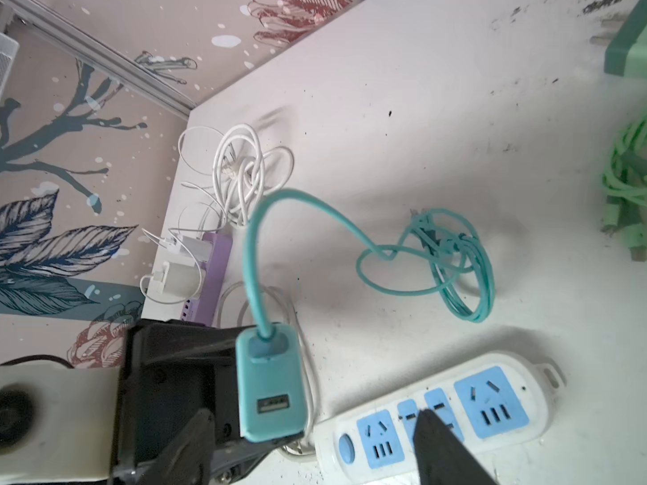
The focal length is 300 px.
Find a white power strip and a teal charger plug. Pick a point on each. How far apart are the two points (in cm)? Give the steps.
White power strip: pixel (487, 397), depth ≈ 19.9 cm
Teal charger plug: pixel (270, 385), depth ≈ 11.9 cm
Gap across the image ≈ 13.8 cm
Depth gap = 19.9 - 11.9 = 8.0 cm
Distance = √(gap across the image² + depth gap²) = √(13.8² + 8.0²) = 16.0 cm
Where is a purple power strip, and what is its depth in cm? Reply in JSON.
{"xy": [199, 308], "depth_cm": 47.7}
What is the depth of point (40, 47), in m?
0.610
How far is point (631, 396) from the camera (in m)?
0.175
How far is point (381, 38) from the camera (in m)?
0.373
